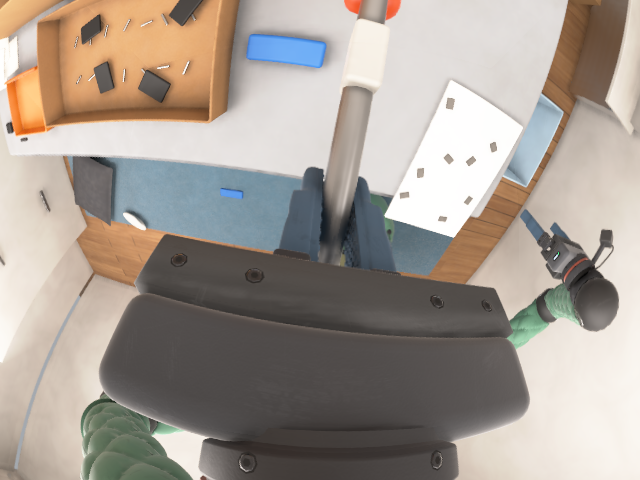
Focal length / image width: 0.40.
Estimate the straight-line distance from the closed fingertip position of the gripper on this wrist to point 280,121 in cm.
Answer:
42.3

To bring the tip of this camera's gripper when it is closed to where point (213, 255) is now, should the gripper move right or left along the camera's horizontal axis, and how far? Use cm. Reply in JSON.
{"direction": "left", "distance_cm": 3.6}

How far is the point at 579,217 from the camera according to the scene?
92.6 centimetres

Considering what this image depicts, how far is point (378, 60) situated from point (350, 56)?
0.044 ft

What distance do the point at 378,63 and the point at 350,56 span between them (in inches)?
0.53

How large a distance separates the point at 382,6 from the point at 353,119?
7.7 cm

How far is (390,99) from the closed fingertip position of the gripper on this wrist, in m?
0.42

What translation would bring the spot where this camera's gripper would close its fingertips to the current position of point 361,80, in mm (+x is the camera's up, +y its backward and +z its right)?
(41, 50, 11)

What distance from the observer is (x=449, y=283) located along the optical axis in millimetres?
72

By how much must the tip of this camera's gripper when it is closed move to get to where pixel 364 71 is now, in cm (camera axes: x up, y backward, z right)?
(4.5, 5.1, 1.2)

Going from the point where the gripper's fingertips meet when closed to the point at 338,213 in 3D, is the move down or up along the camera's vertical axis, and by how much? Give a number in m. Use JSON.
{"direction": "down", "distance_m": 0.020}

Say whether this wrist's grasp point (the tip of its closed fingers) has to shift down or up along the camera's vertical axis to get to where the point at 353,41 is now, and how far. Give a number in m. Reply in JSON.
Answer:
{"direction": "up", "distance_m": 0.063}

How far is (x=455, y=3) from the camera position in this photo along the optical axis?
29.1 centimetres

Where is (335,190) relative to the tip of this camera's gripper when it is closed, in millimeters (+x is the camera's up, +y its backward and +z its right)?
(-10, 34, -1)

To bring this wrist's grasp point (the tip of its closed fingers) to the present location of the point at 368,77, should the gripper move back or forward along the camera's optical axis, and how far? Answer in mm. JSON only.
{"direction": "back", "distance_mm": 51}

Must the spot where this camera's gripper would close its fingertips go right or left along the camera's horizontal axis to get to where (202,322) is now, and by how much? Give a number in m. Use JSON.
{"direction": "left", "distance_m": 0.033}

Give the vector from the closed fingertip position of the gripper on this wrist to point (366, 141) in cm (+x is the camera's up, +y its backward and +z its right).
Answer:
(18.4, -37.3, 9.4)

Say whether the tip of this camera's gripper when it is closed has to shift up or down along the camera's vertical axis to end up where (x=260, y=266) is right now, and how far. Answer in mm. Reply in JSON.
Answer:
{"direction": "down", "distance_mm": 39}

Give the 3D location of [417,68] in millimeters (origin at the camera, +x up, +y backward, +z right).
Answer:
(344, -403, 196)

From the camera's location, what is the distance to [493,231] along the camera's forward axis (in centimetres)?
161.3
